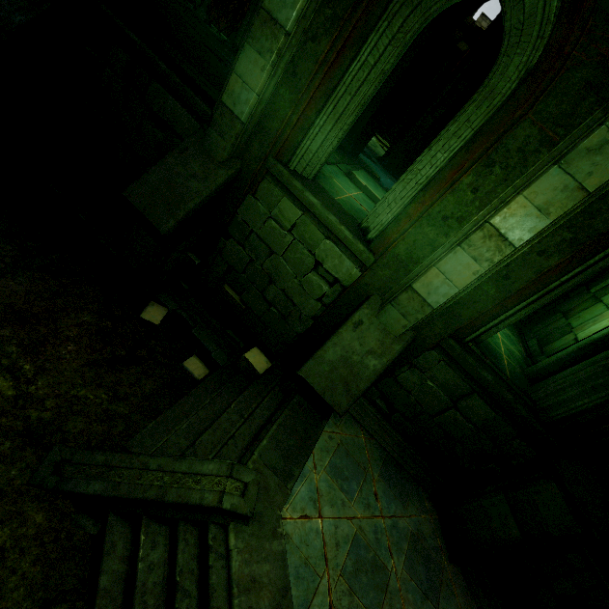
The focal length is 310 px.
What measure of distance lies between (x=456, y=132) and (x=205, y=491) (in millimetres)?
5495

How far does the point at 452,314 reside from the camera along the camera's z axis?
4.57m

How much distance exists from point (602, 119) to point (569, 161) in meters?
0.44

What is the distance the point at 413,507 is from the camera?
525 centimetres

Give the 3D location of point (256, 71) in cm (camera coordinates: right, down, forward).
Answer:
(-67, -325, 429)

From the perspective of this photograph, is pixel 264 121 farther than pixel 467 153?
Yes

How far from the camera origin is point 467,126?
4065mm

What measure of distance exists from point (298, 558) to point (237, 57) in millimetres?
6774

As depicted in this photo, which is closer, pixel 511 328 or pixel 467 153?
pixel 467 153

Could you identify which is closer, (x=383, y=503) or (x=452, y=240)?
(x=452, y=240)

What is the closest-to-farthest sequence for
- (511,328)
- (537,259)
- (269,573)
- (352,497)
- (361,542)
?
(269,573), (537,259), (361,542), (352,497), (511,328)

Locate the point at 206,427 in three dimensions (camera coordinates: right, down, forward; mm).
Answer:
(-1513, 1875, 4756)

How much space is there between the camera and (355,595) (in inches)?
151

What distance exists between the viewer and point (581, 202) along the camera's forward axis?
3.42m

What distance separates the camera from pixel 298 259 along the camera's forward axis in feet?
17.7

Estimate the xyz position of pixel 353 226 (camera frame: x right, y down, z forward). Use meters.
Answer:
(0.83, -1.33, 5.21)

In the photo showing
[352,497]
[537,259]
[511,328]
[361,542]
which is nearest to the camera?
[537,259]

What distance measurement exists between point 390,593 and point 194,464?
3118 mm

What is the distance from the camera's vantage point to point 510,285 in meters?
4.11

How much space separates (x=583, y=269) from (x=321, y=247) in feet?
11.8

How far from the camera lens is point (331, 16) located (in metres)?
3.85

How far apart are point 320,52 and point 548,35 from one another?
2572mm

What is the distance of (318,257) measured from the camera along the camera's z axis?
5217 millimetres
